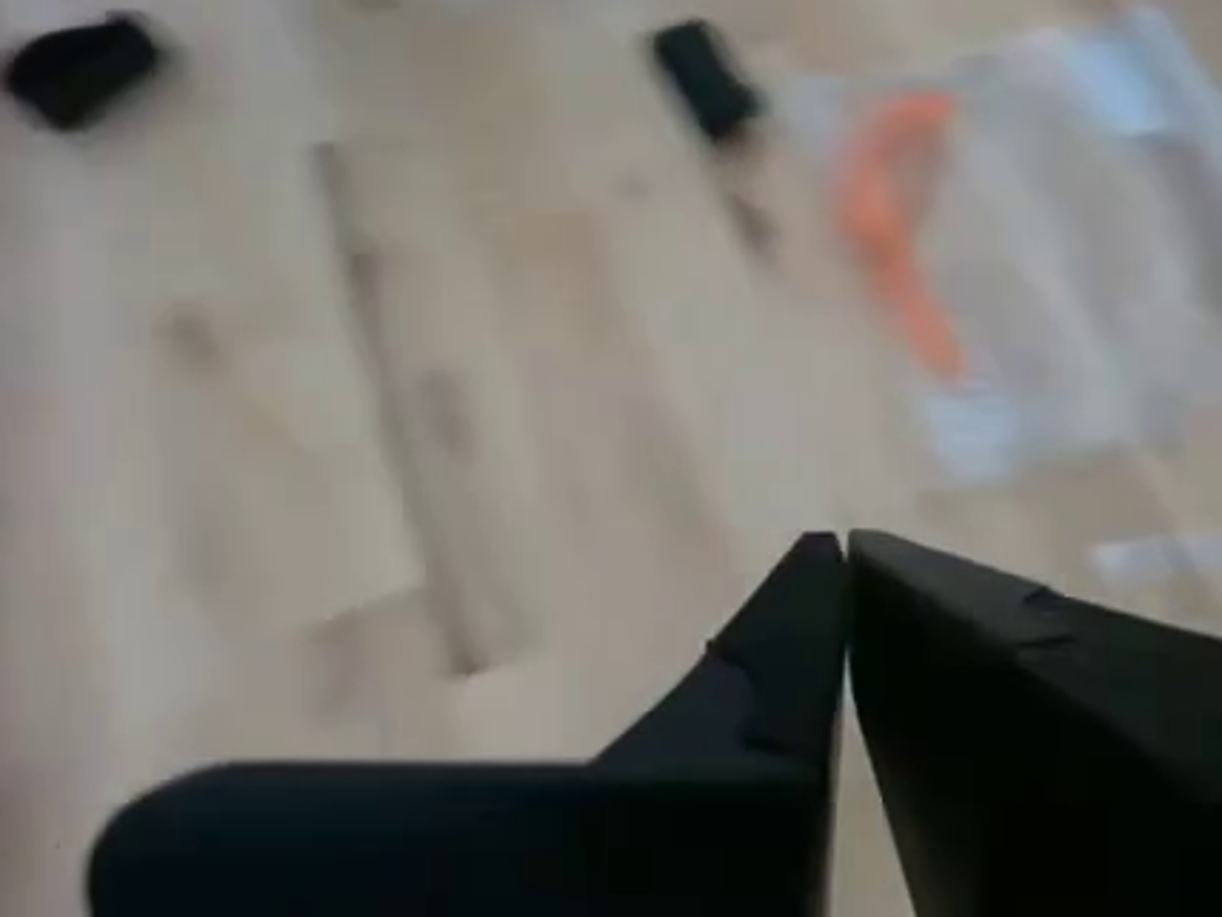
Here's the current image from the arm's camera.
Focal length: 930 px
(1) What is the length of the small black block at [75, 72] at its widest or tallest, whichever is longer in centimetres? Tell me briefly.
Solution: The physical length of the small black block at [75, 72] comes to roughly 4.9 cm.
